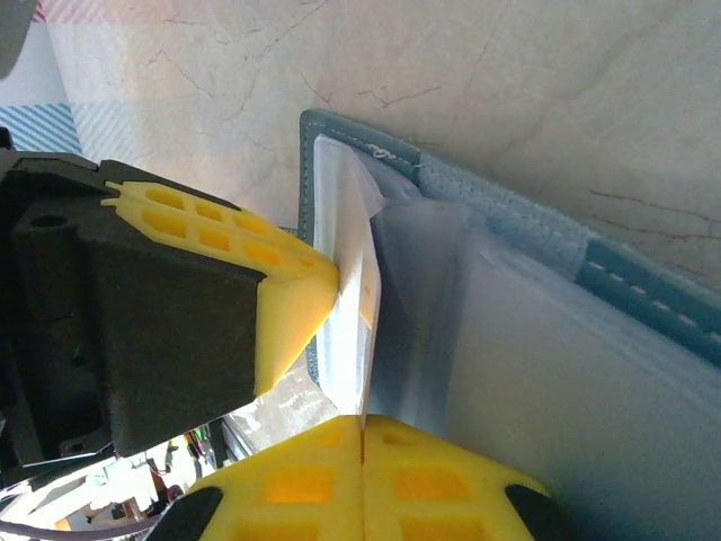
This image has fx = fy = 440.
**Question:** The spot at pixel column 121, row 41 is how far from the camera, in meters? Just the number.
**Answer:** 0.265

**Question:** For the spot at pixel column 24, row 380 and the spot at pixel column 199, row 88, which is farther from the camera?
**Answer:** spot at pixel column 199, row 88

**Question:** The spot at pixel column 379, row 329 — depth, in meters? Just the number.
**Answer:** 0.111

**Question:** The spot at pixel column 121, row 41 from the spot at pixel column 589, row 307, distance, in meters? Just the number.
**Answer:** 0.302

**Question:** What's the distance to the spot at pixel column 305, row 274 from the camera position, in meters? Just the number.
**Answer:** 0.114

